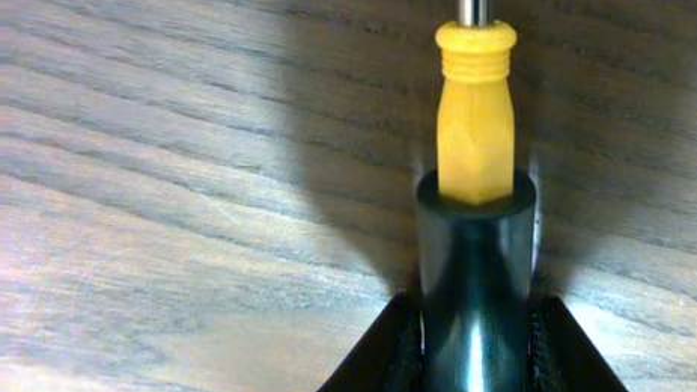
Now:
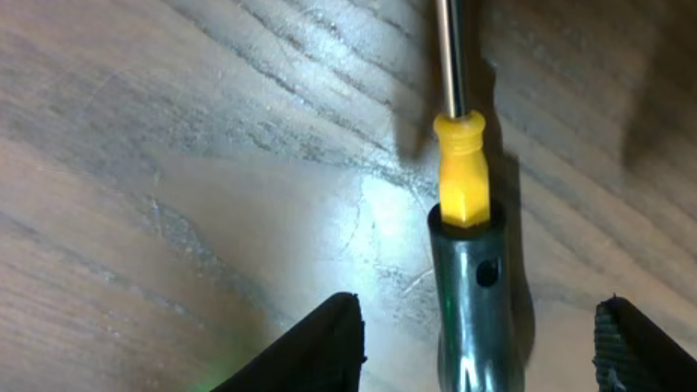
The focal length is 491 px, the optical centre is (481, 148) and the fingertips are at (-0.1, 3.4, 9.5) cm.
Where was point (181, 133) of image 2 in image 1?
[168, 317]
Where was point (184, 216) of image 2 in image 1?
out of view
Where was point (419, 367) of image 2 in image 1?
out of view
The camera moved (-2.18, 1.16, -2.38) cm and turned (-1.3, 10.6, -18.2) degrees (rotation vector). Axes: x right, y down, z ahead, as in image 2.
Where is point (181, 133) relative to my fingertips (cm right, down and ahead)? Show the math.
Same point in image 1: (168, 317)
Lens distortion: small
With the camera's turn undone = (168, 317) rotated by (1.3, -10.6, 18.2) degrees = (-20, 193)
Disparity in x = -20 - 181 = -201 px
Pixels from centre = -20 - 481 = -501 px
Depth = (focal length * move right - pixels from centre * move ahead) / disparity = (491 * (-2.18) - (-501) * (-2.38)) / (-201) = (-1070.38 - 1192.38) / (-201) = -2262.76 / (-201) = 11.3 cm
Right of the camera = (x - centre x) * depth / focal length = (181 - 481) * 11.3 / 491 = -6.9 cm
Down from the camera = (y - centre y) * depth / focal length = (133 - 148) * 11.3 / 491 = -0.3 cm
From the fingertips = (right, down, depth) - fingertips = (-6.9, -0.3, 11.3) - (-0.1, 3.4, 9.5) = (-6.8, -3.7, 1.8) cm
Between the fingers? no
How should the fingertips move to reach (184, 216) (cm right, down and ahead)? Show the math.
Same point in image 1: out of view, so can't triangulate
Depth by eye: about 12.3 cm
Right of the camera = (x - centre x) * depth / focal length = (184 - 481) * 12.3 / 491 = -7.4 cm
Down from the camera = (y - centre y) * depth / focal length = (216 - 148) * 12.3 / 491 = 1.7 cm
From the fingertips = (right, down, depth) - fingertips = (-7.4, 1.7, 12.3) - (-0.1, 3.4, 9.5) = (-7.3, -1.7, 2.8) cm
Between the fingers? no
